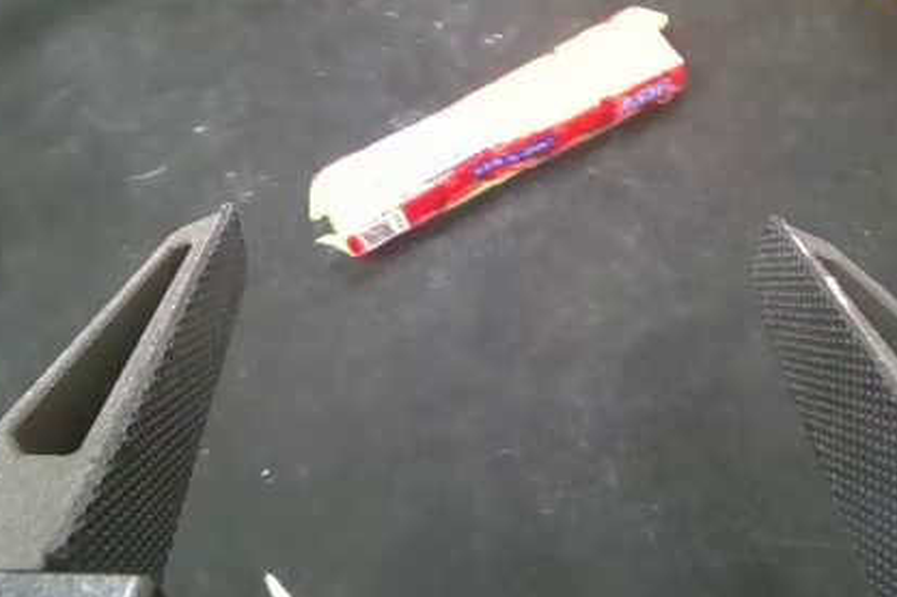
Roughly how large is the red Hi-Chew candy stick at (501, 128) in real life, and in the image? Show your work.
Physical size ≈ 12.8 cm
Opposite edges: (321, 219), (666, 45)
Apparent size = √((666 − 321)² + (219 − 45)²) = 386 px
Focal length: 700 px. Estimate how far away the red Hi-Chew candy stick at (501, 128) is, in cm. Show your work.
Distance = focal length × physical size ÷ apparent size = 700 × 12.8 ÷ 386 = 23.2 cm
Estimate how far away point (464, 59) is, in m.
0.27
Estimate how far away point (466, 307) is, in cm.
22.5
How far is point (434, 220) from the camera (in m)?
0.24
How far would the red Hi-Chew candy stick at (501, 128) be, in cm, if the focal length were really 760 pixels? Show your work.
Distance = focal length × physical size ÷ apparent size = 760 × 12.8 ÷ 386 = 25.2 cm
